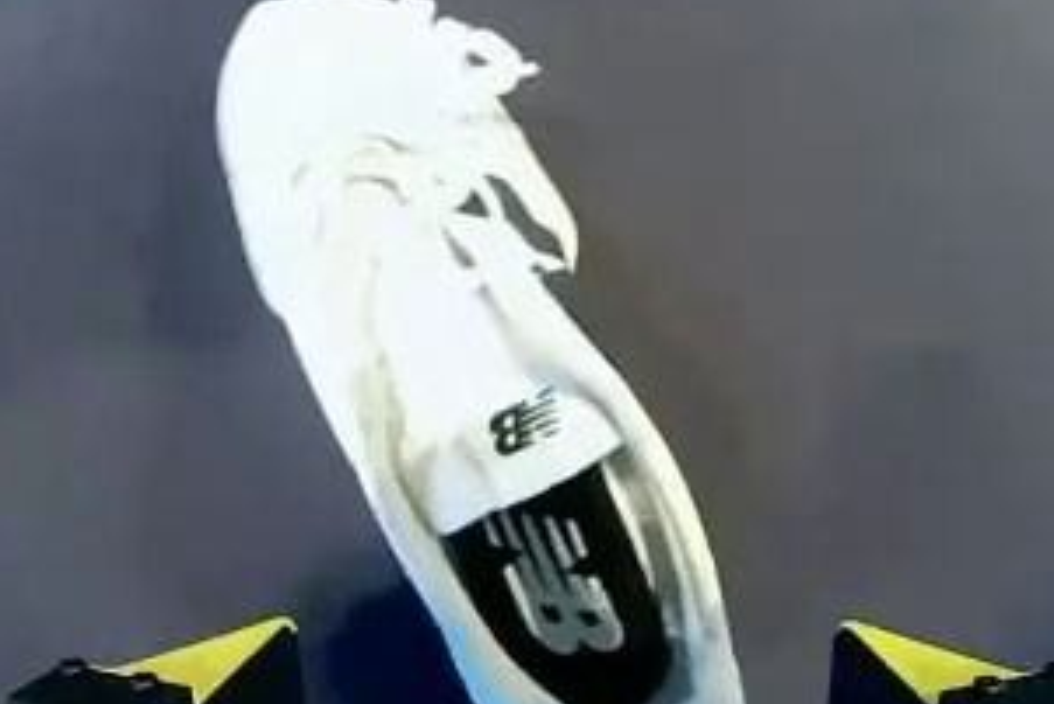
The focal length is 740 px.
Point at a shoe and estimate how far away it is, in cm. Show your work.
Pixel: (407, 225)
Endpoints: (340, 442), (594, 349)
Apparent size = √((594 - 340)² + (442 - 349)²) = 270 px
Real size ≈ 6.8 cm
Distance from the camera = focal length × real size / apparent size = 740 × 6.8 / 270 = 18.6 cm
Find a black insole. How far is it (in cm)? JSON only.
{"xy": [548, 565], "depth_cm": 22.8}
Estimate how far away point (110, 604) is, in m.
0.241
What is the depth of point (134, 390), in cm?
25.5
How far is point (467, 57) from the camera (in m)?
0.225
